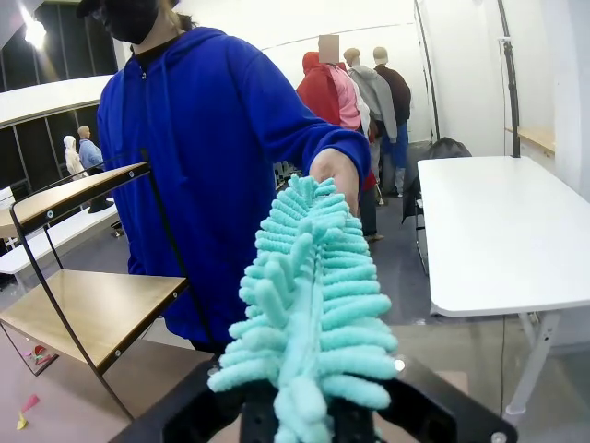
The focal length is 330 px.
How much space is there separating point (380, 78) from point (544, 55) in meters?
1.623

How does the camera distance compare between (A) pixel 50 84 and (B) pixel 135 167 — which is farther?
(A) pixel 50 84

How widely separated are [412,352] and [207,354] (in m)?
1.210

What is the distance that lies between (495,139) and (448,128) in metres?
0.571

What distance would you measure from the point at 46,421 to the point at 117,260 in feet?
10.018

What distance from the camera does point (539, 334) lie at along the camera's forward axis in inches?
22.66

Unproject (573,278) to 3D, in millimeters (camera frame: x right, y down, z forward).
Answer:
(555, 97, 489)

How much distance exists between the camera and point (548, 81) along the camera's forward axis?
6.925 feet

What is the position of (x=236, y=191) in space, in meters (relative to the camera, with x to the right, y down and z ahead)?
(-0.111, -0.072, 0.618)

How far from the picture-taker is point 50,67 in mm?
4967

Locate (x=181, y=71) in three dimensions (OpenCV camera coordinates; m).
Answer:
(-0.213, -0.296, 0.548)

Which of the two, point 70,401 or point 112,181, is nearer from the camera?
point 112,181

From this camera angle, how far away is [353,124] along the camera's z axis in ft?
7.097

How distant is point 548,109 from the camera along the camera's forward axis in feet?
7.279

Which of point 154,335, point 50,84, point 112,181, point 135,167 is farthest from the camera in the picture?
point 50,84

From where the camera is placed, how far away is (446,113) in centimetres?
317.4

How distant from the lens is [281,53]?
5.013 metres

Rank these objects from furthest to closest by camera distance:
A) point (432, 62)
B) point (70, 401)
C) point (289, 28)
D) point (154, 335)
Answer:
point (289, 28), point (432, 62), point (154, 335), point (70, 401)

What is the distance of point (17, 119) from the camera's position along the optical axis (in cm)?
467.8

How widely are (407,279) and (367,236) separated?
63.7 centimetres

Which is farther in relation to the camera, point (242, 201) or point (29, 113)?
point (29, 113)

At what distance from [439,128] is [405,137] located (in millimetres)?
568

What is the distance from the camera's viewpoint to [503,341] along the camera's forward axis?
52.29 inches
